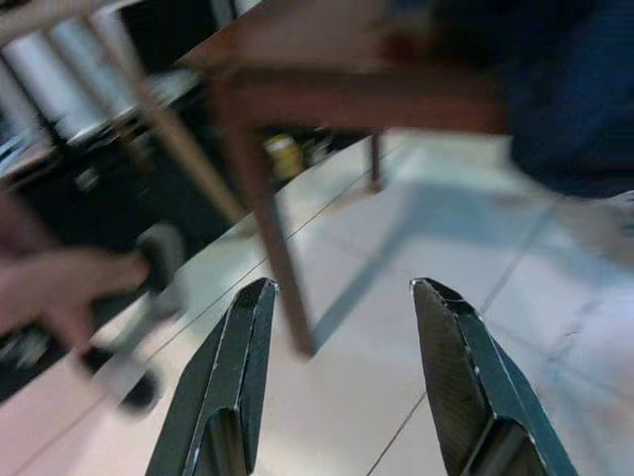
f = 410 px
Along the optical axis, point (x=544, y=383) is offset behind point (x=237, y=350) by eighty centimetres.
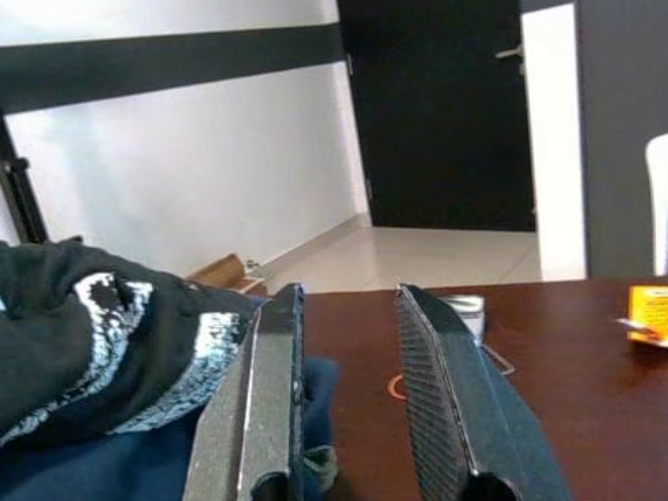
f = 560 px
Along the optical axis, point (x=141, y=392) is offset behind point (x=284, y=318) by twelve centimetres.
